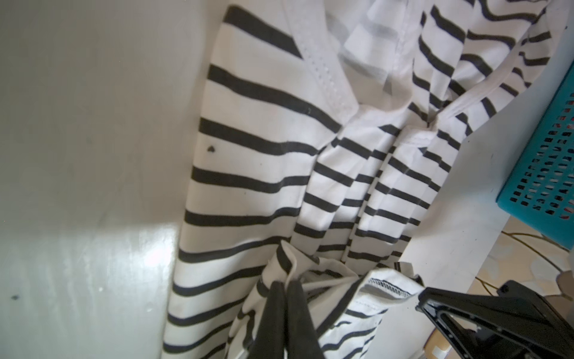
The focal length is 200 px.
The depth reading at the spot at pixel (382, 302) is sixteen centimetres.
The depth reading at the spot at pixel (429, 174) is seventeen centimetres.
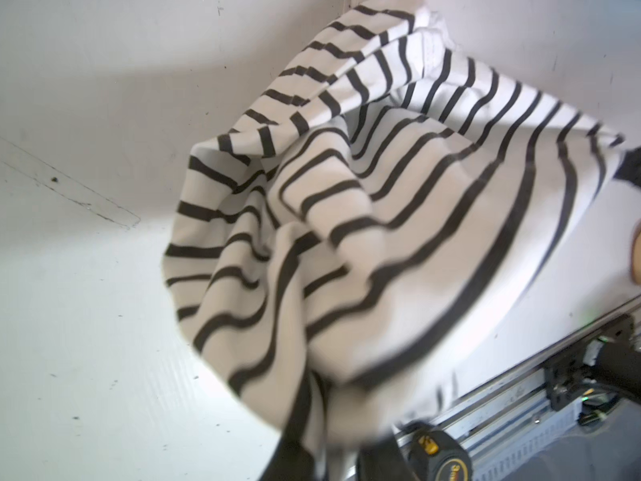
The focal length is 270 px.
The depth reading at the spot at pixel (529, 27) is twenty-nine centimetres.
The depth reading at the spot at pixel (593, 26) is thirty-two centimetres.
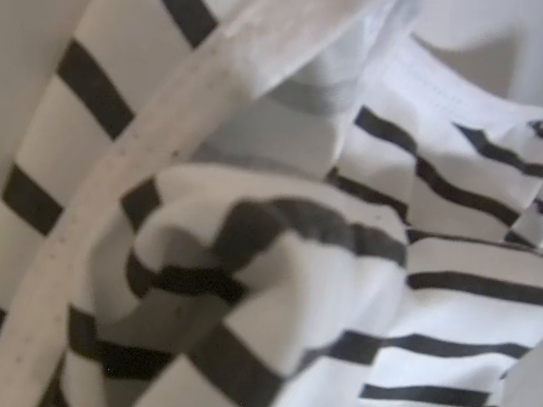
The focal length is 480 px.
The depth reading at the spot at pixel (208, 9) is seven centimetres.
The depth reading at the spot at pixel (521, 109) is eighteen centimetres.
